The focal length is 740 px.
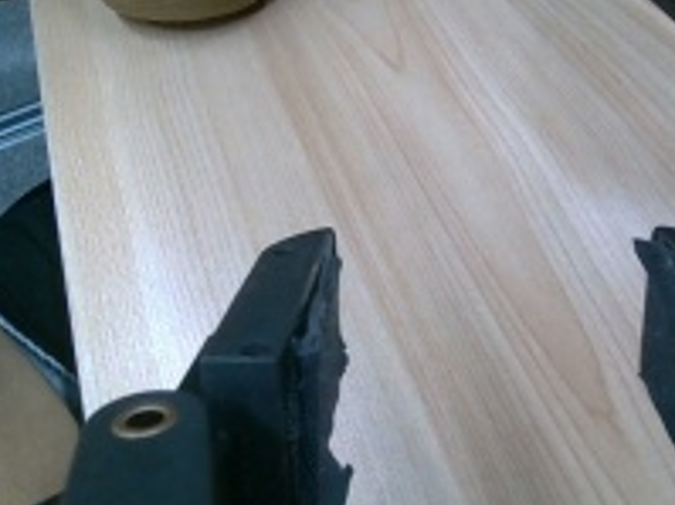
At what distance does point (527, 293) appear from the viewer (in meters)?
0.194

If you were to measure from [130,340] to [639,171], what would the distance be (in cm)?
15.5

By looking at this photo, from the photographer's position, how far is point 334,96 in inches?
10.14

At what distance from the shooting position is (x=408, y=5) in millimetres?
278

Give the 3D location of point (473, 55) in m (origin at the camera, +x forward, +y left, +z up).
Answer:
(0.253, -0.048, 0.069)

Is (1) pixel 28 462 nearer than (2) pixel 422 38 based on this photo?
Yes

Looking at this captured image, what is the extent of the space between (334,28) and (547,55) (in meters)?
0.083

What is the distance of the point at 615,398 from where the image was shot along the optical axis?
0.171 metres

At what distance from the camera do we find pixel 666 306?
8.9cm

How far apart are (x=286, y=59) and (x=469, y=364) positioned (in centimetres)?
14.4

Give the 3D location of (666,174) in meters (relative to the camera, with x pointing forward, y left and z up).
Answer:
(0.204, -0.096, 0.023)

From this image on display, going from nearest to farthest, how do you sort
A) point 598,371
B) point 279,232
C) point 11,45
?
point 598,371 → point 279,232 → point 11,45

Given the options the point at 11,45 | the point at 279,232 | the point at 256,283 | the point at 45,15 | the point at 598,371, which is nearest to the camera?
the point at 256,283

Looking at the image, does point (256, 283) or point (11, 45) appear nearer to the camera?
point (256, 283)

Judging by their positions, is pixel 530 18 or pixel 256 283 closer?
pixel 256 283

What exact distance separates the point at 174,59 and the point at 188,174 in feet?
0.209

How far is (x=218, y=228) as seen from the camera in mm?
235

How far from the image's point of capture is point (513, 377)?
0.595 ft

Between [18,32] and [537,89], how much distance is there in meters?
1.415

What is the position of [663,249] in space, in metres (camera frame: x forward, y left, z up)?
(0.090, -0.042, 0.000)

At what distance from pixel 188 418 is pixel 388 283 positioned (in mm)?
142

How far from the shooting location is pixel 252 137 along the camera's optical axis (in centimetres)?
25.6

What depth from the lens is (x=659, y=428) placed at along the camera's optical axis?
16.5 cm
